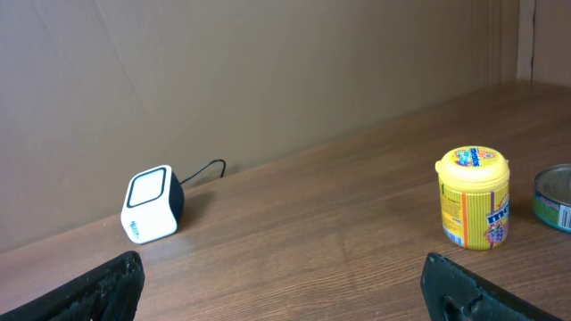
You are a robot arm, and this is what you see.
Which one is closer up, pixel (x=199, y=182) or pixel (x=148, y=24)?
Answer: pixel (x=148, y=24)
Which is the more faraway one, pixel (x=472, y=130) or pixel (x=360, y=69)?
Answer: pixel (x=360, y=69)
Now find how far pixel (x=148, y=151) is from pixel (x=287, y=85).
Answer: 330 millimetres
Tell me the distance from the camera to pixel (x=482, y=138).
Answer: 459 millimetres
Find the distance between pixel (x=287, y=85) and the camera.
Answer: 598 millimetres
Can you measure pixel (x=482, y=138) to pixel (x=472, y=130)?
Answer: 36 millimetres
